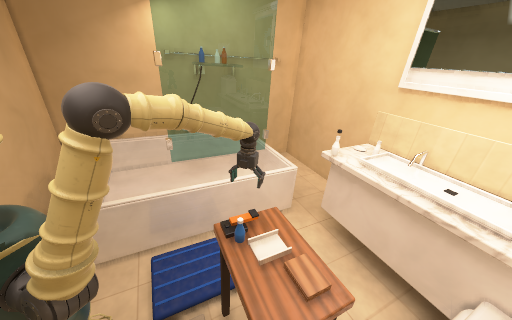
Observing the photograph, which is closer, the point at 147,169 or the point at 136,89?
the point at 136,89

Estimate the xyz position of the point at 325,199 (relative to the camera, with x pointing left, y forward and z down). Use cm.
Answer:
(-70.2, 205.7, 39.9)

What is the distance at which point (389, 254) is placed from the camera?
1525mm

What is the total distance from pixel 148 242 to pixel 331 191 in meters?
1.744

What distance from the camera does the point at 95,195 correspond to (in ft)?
1.478

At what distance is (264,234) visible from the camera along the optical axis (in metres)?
1.003

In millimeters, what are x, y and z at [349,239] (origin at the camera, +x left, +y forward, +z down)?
(-964, 2101, 820)

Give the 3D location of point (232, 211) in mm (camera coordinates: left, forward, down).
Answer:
(242, 2095, 529)

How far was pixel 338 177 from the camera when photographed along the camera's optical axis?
73.31 inches

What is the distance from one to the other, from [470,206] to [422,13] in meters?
1.684

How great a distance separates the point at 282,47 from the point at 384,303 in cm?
327.4

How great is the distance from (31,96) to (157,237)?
6.133ft

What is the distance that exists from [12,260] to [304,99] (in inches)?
133.59

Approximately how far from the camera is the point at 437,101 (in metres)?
1.789

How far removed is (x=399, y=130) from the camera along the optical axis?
6.117ft

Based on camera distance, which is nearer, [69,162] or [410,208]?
[69,162]

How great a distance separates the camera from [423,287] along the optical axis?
1.344 m

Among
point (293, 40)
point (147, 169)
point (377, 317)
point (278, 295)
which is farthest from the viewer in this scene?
point (293, 40)

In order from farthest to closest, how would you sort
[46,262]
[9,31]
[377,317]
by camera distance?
1. [9,31]
2. [377,317]
3. [46,262]

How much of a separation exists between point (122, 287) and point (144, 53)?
94.96 inches

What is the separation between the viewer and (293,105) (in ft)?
11.887

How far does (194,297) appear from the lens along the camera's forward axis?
1.437 meters
